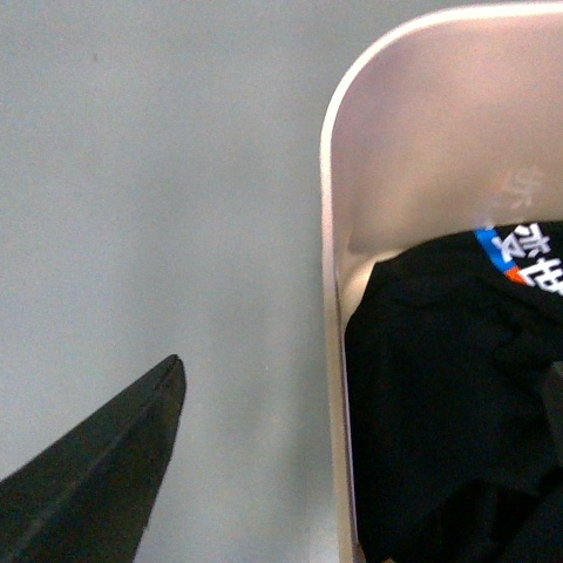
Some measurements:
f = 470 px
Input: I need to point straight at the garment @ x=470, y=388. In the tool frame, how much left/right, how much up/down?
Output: Right by 3.5 inches / down by 5.4 inches.
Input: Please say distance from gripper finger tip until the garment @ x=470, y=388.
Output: 8.7 inches.
